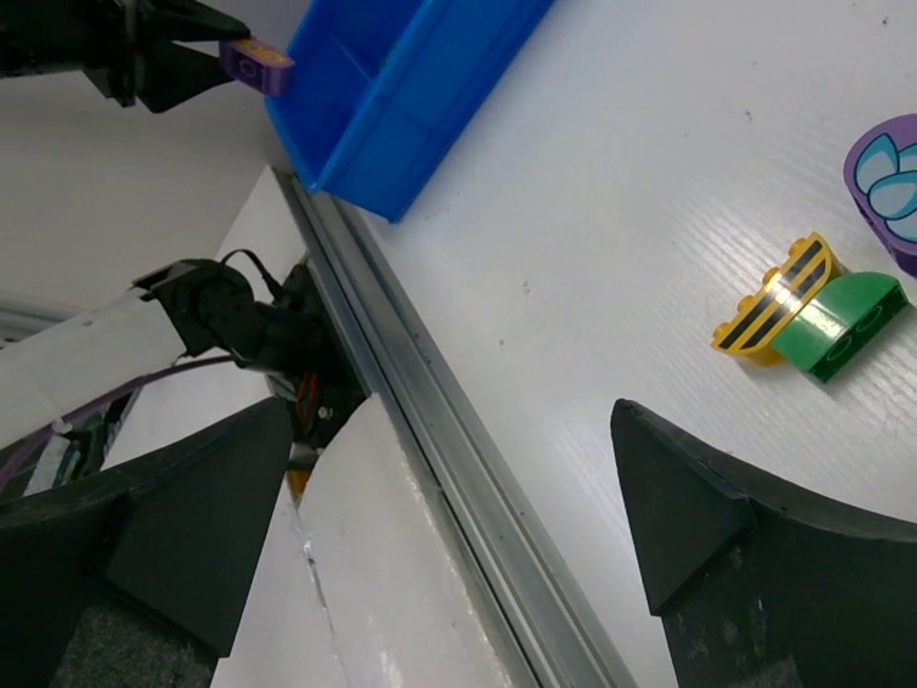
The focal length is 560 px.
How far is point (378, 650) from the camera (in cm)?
39.4
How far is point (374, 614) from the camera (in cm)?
40.5
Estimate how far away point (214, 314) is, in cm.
43.2
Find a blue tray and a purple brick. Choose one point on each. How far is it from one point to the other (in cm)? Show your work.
Blue tray: at (393, 75), depth ≈ 39.7 cm
Purple brick: at (262, 68), depth ≈ 42.9 cm
Offset across the image ≈ 10.7 cm
Depth offset = 42.9 - 39.7 = 3.2 cm
Distance = sqrt(offset across the image^2 + depth offset^2) = sqrt(10.7^2 + 3.2^2) = 11.2 cm
